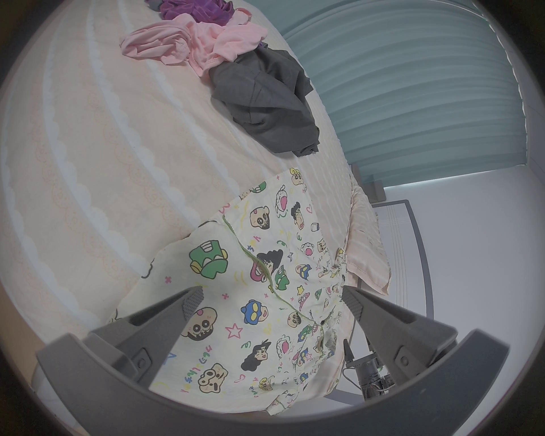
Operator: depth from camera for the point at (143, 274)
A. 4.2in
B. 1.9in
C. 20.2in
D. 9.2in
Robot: A. 4.2in
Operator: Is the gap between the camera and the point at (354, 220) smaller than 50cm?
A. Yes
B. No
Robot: B. No
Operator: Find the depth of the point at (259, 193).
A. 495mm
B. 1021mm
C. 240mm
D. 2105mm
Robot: C. 240mm
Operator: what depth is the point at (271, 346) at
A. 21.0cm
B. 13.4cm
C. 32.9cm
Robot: A. 21.0cm
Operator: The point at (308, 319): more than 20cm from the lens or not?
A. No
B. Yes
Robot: B. Yes
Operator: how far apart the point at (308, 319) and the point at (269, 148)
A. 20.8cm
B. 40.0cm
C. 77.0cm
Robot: B. 40.0cm
